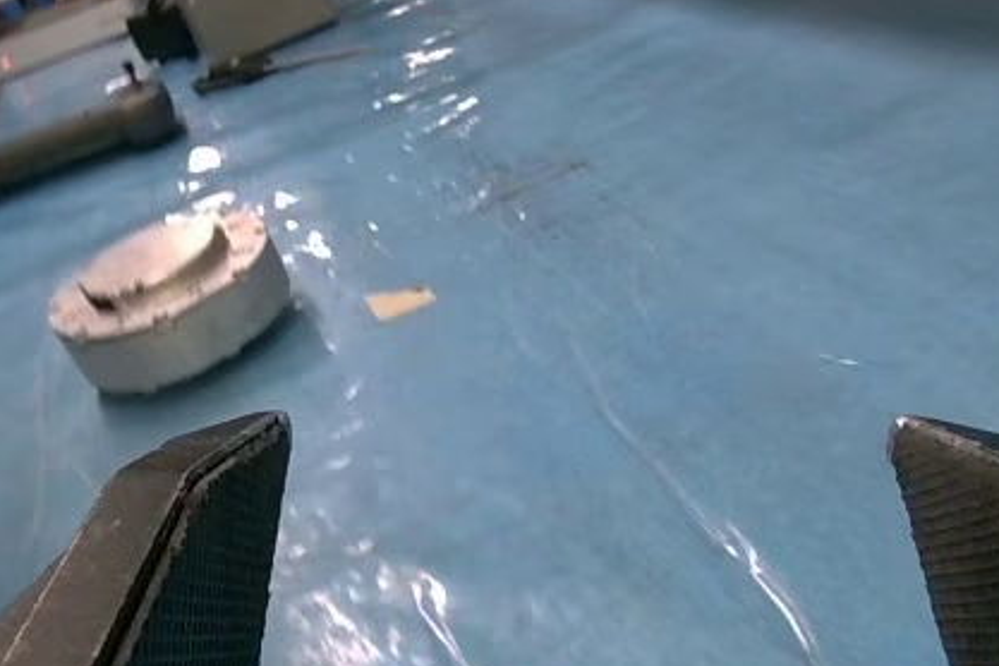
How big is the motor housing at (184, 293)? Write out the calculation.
True size: about 8.3 cm
Edge pixels: (69, 356), (274, 246)
Apparent size = sqrt((274 - 69)^2 + (356 - 246)^2) = 233 px
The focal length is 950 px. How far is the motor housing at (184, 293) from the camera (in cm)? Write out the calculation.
Distance from the camera = focal length * true size / apparent size = 950 * 8.3 / 233 = 33.8 cm
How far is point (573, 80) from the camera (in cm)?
49.2
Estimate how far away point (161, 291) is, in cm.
32.9
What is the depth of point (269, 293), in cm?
35.3
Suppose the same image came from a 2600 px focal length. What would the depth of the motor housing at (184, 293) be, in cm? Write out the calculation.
Distance from the camera = focal length * true size / apparent size = 2600 * 8.3 / 233 = 92.6 cm
